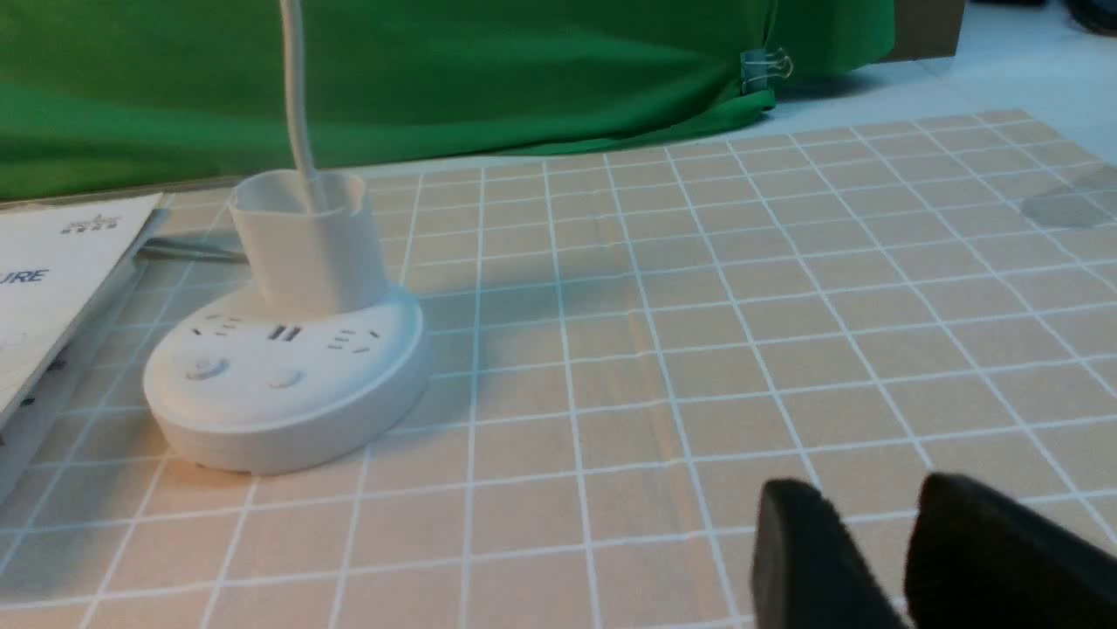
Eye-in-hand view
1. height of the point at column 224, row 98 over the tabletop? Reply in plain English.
It's 60 mm up.
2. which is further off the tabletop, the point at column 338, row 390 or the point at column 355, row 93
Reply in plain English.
The point at column 355, row 93 is higher.
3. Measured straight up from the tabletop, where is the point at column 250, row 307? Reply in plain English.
Its height is 30 mm.
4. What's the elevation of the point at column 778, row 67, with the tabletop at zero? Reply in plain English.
It's 27 mm up.
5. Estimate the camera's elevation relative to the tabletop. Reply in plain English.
The camera is at 246 mm.
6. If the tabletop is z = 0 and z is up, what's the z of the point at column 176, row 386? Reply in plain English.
Its height is 32 mm.
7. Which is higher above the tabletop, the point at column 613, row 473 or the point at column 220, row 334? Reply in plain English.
It's the point at column 220, row 334.
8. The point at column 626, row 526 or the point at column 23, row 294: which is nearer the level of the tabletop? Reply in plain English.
The point at column 626, row 526 is lower.
